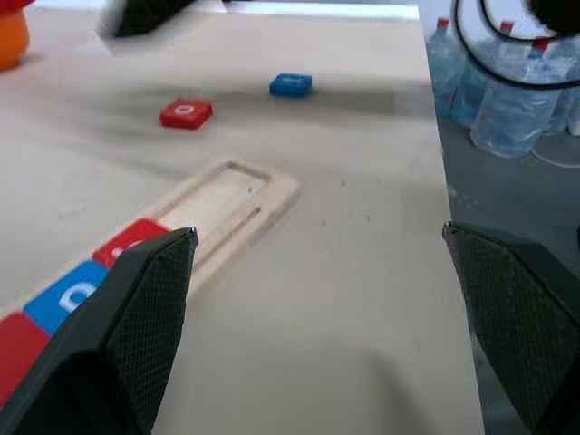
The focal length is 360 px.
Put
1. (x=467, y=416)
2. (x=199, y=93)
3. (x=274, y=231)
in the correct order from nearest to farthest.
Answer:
(x=467, y=416) → (x=274, y=231) → (x=199, y=93)

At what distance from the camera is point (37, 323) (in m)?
0.136

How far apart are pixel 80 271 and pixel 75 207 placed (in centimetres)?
6.6

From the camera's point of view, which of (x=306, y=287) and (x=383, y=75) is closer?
(x=306, y=287)

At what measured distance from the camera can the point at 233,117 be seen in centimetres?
28.7

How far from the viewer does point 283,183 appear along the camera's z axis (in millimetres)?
211

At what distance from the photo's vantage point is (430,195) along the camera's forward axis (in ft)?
0.687

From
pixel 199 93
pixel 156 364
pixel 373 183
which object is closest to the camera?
pixel 156 364

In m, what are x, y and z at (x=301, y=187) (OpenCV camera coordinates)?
(0.007, -0.019, 0.216)

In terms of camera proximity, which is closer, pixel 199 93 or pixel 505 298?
pixel 505 298

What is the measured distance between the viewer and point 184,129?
273mm

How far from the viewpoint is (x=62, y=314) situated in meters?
0.139

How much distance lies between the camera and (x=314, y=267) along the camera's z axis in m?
0.168

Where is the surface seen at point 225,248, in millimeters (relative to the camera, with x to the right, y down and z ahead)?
(-32, 15, 174)

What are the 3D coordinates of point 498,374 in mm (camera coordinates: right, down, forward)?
(46, 34, 77)

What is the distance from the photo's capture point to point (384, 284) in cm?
16.1

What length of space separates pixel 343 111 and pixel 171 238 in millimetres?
232

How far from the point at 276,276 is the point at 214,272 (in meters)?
0.029

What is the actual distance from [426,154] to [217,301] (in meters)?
0.171

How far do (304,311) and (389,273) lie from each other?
0.147 ft

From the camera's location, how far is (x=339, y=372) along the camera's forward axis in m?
0.130

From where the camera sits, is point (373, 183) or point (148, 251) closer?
point (148, 251)

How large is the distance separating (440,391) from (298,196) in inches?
4.83
